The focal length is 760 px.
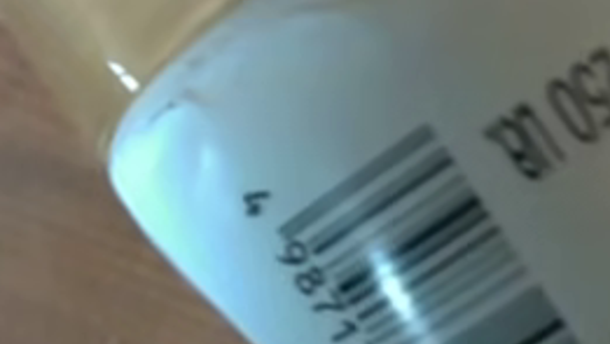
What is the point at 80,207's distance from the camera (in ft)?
0.443

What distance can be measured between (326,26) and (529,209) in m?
0.020

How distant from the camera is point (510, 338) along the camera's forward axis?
0.182 feet

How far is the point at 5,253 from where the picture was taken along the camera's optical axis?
0.150m

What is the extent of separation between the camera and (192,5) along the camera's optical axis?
63 millimetres

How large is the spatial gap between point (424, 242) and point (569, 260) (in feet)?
0.036

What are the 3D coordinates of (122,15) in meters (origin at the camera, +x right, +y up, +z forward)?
(-0.015, 0.013, 0.067)

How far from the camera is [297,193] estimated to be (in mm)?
59

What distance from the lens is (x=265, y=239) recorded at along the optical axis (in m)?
0.062

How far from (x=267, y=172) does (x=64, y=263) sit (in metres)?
0.093

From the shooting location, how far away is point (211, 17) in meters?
0.062

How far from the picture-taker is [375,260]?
5.8 cm

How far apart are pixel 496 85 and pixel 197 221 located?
0.027 m

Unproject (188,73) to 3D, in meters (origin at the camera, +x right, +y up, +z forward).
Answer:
(-0.009, 0.008, 0.063)

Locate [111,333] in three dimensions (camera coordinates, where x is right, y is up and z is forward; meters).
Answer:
(-0.035, -0.030, 0.142)

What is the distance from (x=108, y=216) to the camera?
13.2 centimetres
